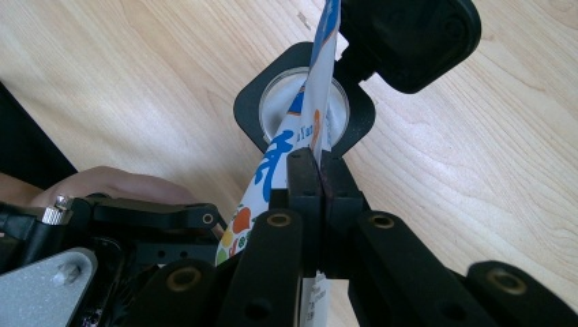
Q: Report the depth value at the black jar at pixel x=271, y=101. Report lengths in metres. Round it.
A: Looks like 0.19 metres.
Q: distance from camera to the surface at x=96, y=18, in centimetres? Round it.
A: 28 centimetres, roughly.
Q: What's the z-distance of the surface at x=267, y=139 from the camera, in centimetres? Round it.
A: About 19 centimetres from the camera.
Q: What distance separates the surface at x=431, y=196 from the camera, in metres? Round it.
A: Roughly 0.26 metres.
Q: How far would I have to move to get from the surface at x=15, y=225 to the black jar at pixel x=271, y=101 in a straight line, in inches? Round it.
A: It comes to 5 inches.
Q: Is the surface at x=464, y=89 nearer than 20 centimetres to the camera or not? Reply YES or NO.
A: NO
